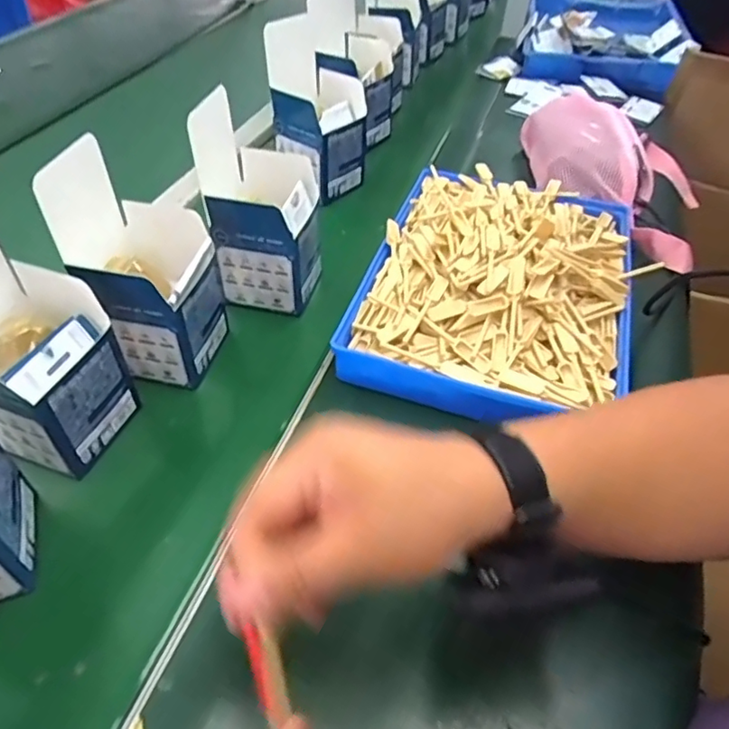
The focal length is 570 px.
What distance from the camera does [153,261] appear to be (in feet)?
1.601

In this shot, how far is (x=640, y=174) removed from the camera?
0.655 meters

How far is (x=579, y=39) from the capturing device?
0.929 meters

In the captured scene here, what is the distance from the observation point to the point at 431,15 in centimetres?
100.8

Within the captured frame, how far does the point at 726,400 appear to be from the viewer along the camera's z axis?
340 mm

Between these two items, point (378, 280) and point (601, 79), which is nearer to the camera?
point (378, 280)

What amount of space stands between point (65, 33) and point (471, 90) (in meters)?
0.735

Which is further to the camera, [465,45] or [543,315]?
[465,45]

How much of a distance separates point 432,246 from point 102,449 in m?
0.334

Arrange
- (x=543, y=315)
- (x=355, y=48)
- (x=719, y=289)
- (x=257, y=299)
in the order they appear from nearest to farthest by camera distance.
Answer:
(x=543, y=315), (x=257, y=299), (x=355, y=48), (x=719, y=289)

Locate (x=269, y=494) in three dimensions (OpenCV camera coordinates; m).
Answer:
(-0.043, 0.059, 0.258)

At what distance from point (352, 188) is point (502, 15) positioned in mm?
651

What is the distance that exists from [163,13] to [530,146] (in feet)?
3.219

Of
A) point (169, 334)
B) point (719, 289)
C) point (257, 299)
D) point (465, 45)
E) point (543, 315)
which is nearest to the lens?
point (169, 334)

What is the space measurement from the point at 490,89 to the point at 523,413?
0.720 meters

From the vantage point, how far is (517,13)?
1.052m

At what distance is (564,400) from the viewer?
439 mm

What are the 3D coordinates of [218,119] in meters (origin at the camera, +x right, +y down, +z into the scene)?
(-0.134, -0.224, 0.513)

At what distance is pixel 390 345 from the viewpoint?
0.478m

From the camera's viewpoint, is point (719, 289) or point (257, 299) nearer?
point (257, 299)

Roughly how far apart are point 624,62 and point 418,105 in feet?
1.090

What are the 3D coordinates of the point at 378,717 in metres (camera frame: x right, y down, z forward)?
(0.008, 0.206, 0.338)

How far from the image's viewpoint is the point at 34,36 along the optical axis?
963 millimetres
